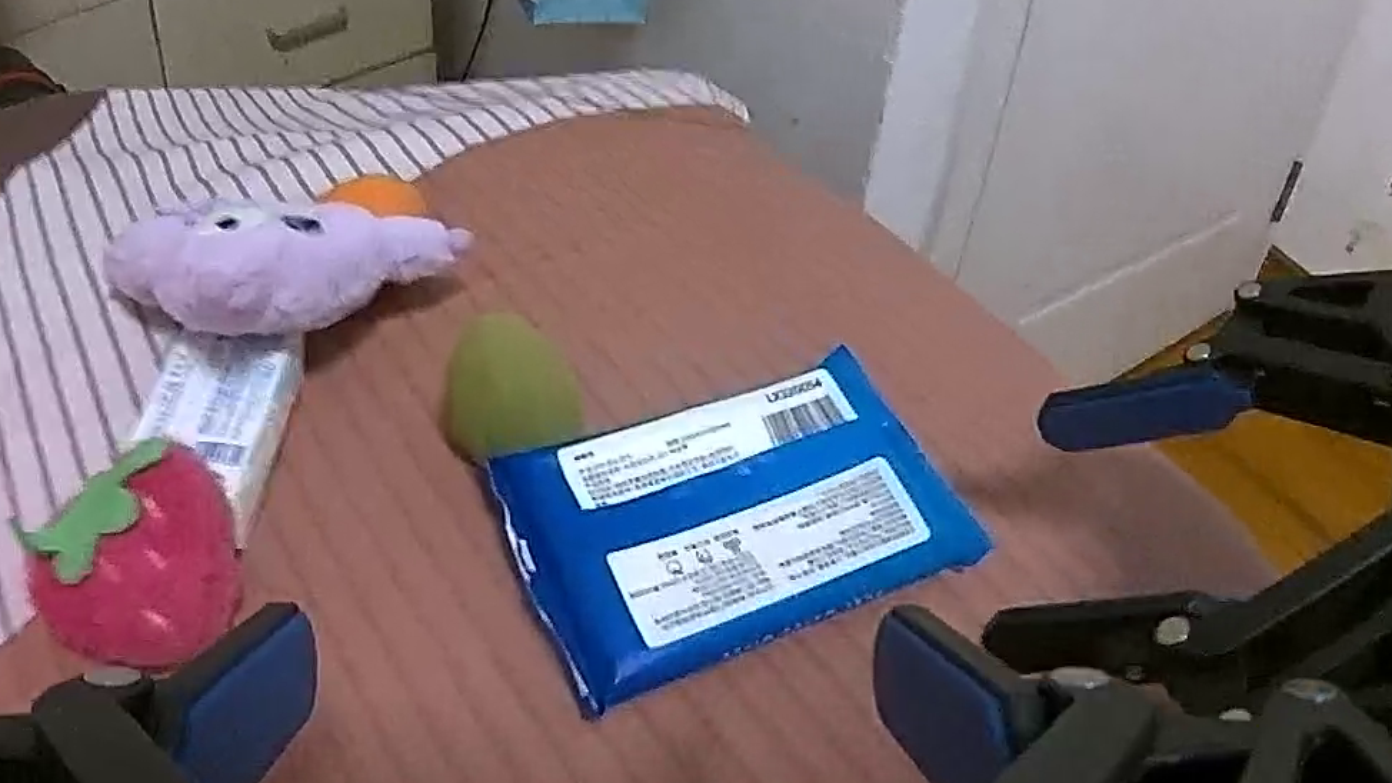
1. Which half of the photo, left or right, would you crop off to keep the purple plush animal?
right
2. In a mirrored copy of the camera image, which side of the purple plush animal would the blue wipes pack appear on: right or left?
left
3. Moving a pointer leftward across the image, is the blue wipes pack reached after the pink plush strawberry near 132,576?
no
